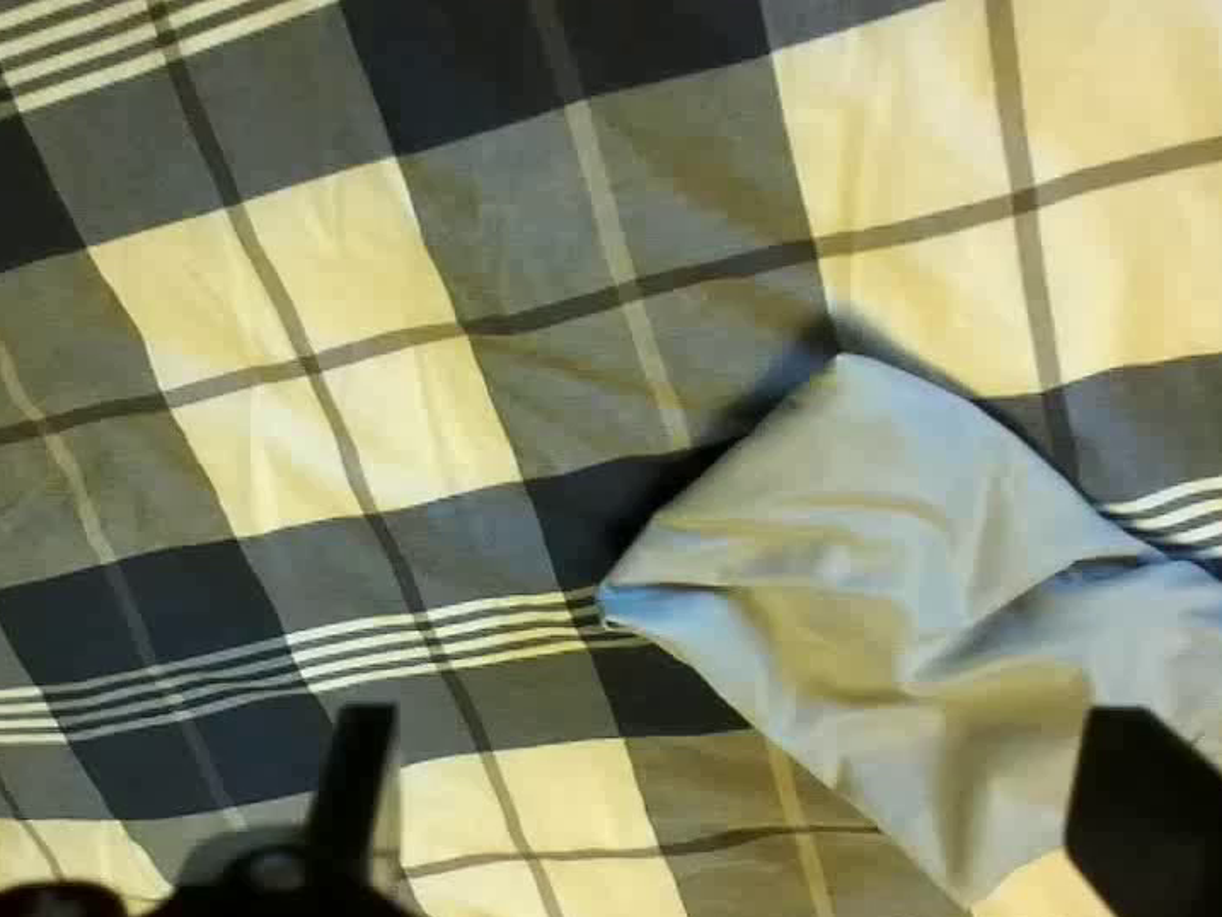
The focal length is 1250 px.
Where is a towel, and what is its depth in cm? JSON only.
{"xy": [887, 582], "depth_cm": 52.8}
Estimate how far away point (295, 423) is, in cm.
59.8
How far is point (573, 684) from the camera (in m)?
0.642
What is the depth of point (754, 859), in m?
0.683
